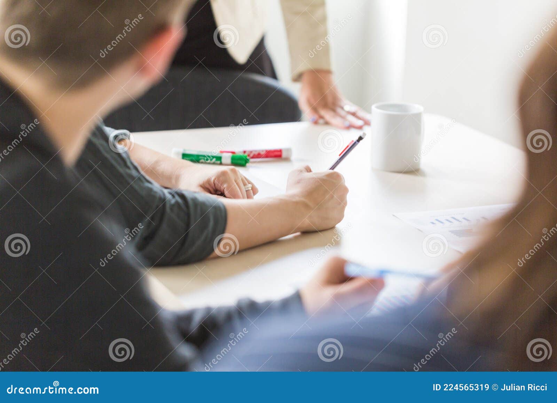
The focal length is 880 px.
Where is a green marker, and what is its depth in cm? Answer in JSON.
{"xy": [211, 157], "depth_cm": 140.6}
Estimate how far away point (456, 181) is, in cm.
133.8
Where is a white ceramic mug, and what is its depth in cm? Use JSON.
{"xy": [397, 136], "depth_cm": 138.2}
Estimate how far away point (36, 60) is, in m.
0.974
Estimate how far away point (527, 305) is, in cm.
96.5
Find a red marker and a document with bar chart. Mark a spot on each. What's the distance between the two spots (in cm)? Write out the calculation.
Red marker: pixel (264, 153), depth ~ 142.8 cm
Document with bar chart: pixel (455, 222), depth ~ 118.6 cm
Difference across the image ~ 28.2 cm
Depth difference = 142.8 - 118.6 = 24.2 cm
Straight-line distance = sqrt(difference across the image**2 + depth difference**2) = sqrt(28.2**2 + 24.2**2) = 37.2 cm
